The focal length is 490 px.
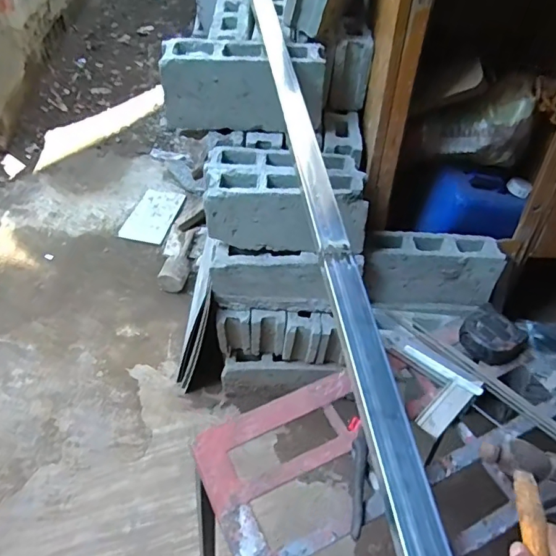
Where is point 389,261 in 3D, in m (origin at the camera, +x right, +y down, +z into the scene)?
(0.301, -0.044, 1.313)

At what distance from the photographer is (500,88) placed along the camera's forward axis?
1286mm

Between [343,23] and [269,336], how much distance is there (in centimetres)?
88.9

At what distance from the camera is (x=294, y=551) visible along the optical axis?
1.805ft

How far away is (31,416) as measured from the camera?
1.555m

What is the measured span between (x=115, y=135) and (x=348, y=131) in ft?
5.933

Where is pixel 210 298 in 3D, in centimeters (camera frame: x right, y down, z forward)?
(-18.6, 5.6, 135.1)

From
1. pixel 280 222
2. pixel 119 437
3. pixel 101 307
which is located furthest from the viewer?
pixel 101 307

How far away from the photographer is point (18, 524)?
133.5cm

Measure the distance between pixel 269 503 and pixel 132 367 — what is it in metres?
0.667

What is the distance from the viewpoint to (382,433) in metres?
0.575

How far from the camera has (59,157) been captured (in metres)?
2.512

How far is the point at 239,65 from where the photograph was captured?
45.56 inches

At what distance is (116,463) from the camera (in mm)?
1468

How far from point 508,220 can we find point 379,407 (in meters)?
1.018

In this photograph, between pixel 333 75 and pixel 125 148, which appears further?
pixel 125 148

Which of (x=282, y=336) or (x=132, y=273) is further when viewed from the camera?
(x=132, y=273)

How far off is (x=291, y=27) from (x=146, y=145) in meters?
1.597

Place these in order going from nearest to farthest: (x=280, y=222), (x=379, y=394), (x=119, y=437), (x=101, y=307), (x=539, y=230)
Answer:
(x=379, y=394) < (x=280, y=222) < (x=539, y=230) < (x=119, y=437) < (x=101, y=307)

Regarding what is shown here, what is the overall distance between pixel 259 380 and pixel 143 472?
43.3 centimetres

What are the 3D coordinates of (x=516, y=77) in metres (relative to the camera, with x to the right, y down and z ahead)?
(0.626, -0.527, 1.279)

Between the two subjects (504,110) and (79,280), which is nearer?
(504,110)

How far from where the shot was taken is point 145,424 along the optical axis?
1.552 m
